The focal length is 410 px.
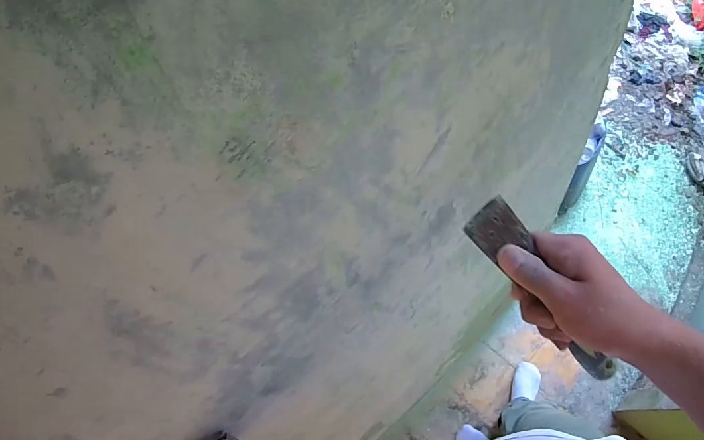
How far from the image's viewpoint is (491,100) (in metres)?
0.259

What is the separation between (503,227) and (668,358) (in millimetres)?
158

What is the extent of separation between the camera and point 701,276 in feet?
3.954

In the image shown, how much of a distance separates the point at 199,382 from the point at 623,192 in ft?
6.033

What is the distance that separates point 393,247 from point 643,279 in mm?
1531

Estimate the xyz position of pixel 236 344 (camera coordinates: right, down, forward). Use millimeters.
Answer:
(-71, 73, 229)

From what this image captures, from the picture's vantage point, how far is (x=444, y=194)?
12.19 inches

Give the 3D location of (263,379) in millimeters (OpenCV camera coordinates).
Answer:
(-69, 119, 287)

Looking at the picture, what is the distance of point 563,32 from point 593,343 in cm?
23.6

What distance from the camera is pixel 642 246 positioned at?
1.379m

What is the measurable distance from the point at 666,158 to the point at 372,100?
2000 millimetres

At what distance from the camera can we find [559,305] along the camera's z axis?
242 mm

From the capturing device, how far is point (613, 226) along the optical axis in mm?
1445

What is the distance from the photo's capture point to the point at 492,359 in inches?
53.73

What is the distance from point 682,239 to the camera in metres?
1.325

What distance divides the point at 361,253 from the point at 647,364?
0.222m

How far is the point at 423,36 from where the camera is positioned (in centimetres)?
17.1

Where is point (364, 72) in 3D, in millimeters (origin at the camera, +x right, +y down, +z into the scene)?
(4, -61, 163)
